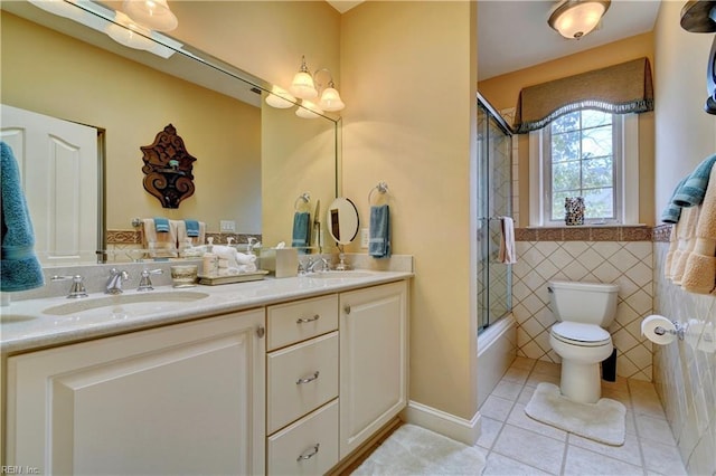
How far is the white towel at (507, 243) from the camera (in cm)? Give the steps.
Endpoints: (507, 216), (507, 264)
True size ~ 36.6 cm
Size in pixels = 264 - 216 = 48 px
Focal length ~ 310 px
Distance from the camera = focal length * true size / size in pixels = 310 * 36.6 / 48 = 236.4 cm
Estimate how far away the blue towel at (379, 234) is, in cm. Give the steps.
Endpoints: (379, 205), (379, 258)
True size ~ 32.6 cm
Size in pixels = 258 - 205 = 53 px
Distance from the camera = focal length * true size / size in pixels = 310 * 32.6 / 53 = 190.7 cm
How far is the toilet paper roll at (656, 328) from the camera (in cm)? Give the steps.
Endpoints: (640, 330), (676, 330)
True size ~ 15.2 cm
Size in pixels = 676 - 640 = 36 px
Distance from the camera = focal length * true size / size in pixels = 310 * 15.2 / 36 = 130.9 cm
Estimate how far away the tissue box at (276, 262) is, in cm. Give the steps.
Endpoints: (259, 262), (298, 262)
True size ~ 21.9 cm
Size in pixels = 298 - 259 = 39 px
Distance from the camera = focal length * true size / size in pixels = 310 * 21.9 / 39 = 174.1 cm
